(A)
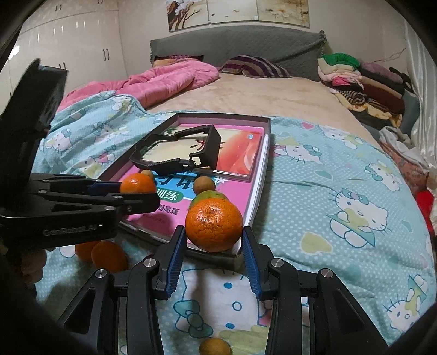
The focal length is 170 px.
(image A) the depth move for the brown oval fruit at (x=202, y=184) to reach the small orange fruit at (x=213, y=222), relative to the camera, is closer
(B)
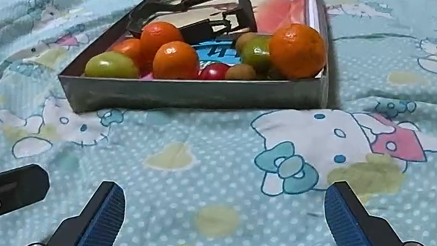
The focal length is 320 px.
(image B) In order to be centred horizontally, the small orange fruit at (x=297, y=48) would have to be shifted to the left.
